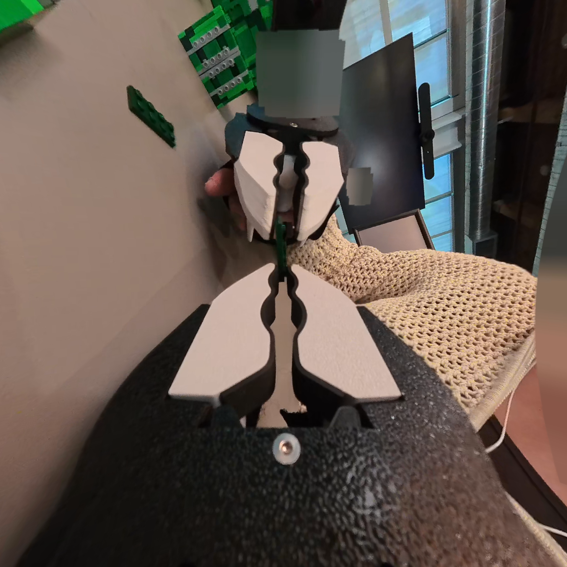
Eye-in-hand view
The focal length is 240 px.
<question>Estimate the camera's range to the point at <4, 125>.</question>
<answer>0.075 m</answer>
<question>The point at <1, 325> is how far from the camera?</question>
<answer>0.061 m</answer>
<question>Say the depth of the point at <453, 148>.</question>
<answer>3.451 m</answer>
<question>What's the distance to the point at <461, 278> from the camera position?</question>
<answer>0.294 m</answer>
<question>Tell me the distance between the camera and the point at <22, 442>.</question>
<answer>0.058 m</answer>
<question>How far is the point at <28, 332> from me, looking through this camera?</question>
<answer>0.065 m</answer>
